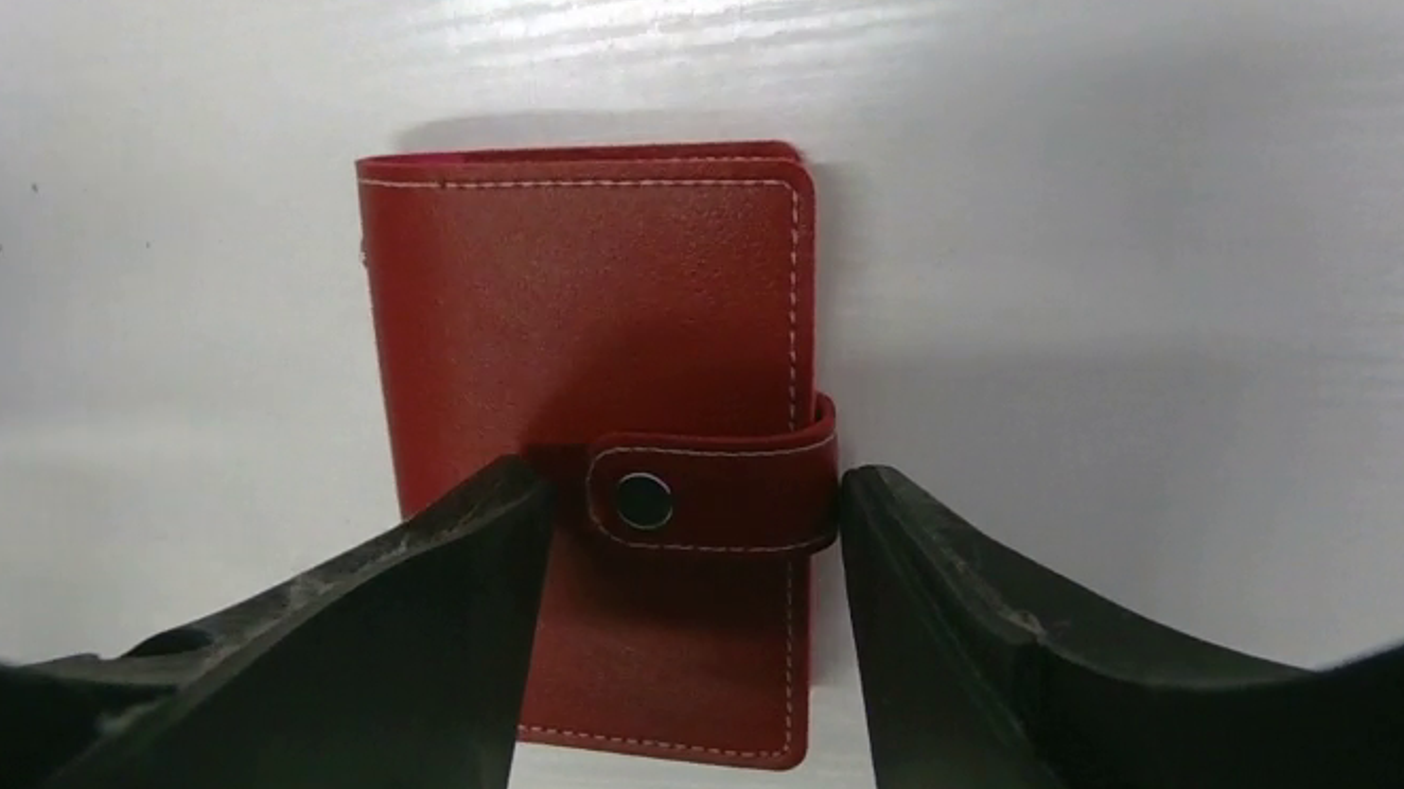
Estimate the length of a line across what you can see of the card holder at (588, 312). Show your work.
Actual size ≈ 10.1 cm
Edge pixels: (585, 149), (630, 754)
Size in pixels = √((630 - 585)² + (754 - 149)²) = 607 px
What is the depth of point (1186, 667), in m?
0.07
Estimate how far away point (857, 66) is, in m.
0.14
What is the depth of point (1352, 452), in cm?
14.4
